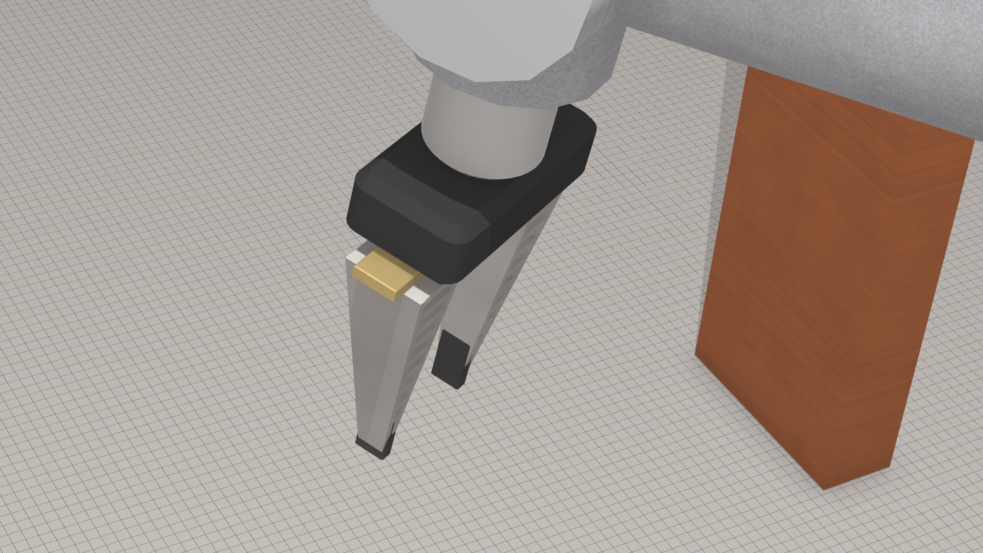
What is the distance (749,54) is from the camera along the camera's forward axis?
746 mm

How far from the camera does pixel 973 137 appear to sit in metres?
0.72

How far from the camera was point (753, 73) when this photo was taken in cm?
244.8

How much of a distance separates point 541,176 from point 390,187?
0.207 ft

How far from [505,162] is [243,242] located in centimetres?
196.7

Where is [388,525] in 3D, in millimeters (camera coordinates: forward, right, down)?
(2431, -108, 263)

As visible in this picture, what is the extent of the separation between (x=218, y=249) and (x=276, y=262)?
73 mm

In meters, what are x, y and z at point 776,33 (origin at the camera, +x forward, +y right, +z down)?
(0.729, 0.090, -0.077)

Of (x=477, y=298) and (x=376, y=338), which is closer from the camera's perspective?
(x=376, y=338)

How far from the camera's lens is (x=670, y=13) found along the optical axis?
2.459 feet

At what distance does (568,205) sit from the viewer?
2918 millimetres

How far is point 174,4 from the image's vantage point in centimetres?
321.5

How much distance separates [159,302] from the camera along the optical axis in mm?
2692

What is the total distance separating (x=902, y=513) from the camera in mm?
2517

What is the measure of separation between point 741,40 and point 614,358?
6.407 ft

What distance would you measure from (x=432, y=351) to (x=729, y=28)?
6.361 feet

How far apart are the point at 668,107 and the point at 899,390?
2.443 ft

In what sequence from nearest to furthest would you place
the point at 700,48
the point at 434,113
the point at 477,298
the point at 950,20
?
the point at 950,20
the point at 700,48
the point at 434,113
the point at 477,298

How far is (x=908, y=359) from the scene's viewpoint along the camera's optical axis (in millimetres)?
2467

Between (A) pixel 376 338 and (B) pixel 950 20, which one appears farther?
(A) pixel 376 338

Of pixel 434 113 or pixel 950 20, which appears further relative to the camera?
pixel 434 113

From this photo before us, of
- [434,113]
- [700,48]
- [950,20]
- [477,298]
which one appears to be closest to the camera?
[950,20]

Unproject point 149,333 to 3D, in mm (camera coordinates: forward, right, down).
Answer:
(2646, -392, 66)
